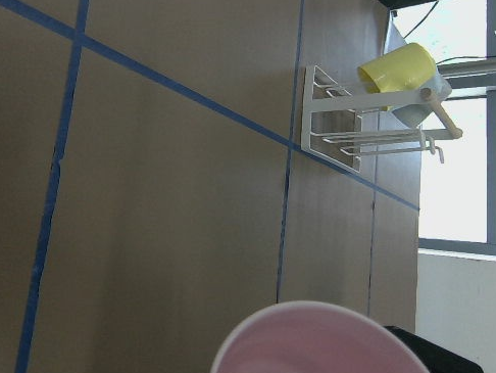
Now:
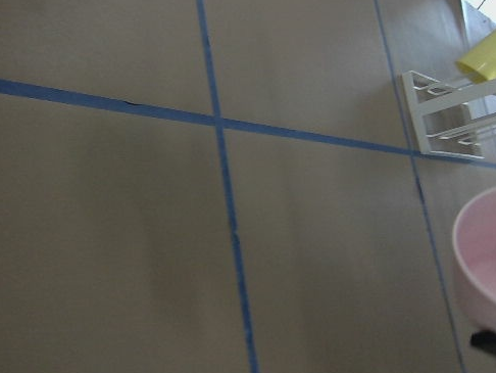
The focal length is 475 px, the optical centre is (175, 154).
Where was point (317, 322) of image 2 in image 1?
[130, 279]
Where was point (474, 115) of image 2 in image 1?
[364, 128]
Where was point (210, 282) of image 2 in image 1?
[9, 205]
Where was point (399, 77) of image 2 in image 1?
[303, 68]
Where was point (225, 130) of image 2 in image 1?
[84, 49]
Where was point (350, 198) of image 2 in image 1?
[209, 167]
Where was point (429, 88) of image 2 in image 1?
[328, 88]
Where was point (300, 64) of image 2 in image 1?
[199, 15]
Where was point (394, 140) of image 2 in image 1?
[276, 126]
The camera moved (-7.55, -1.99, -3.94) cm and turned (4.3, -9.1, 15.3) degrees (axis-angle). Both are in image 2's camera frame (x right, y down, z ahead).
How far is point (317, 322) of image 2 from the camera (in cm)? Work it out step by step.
Match in image 1: (130, 279)
Lens distortion: small
Without the rotation = (130, 279) rotated by (-4.3, 9.1, -15.3) degrees = (245, 316)
Shift in x = 245 - 317 = -72 px
Pixels from centre = 245 - 175 = 70 px
Depth = (focal length * move right - pixels from centre * move ahead) / shift = (475 * (-7.55) - 70 * (-3.94)) / (-72) = (-3586.25 - (-275.8)) / (-72) = -3310.45 / (-72) = 46.0 cm
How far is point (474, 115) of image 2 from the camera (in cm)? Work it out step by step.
Match in image 1: (364, 128)
Lens distortion: small
Without the rotation = (364, 128) rotated by (-4.3, 9.1, -15.3) degrees = (446, 100)
Shift in x = 446 - 474 = -28 px
Pixels from centre = 446 - 175 = 271 px
Depth = (focal length * move right - pixels from centre * move ahead) / shift = (475 * (-7.55) - 271 * (-3.94)) / (-28) = (-3586.25 - (-1067.74)) / (-28) = -2518.51 / (-28) = 89.9 cm
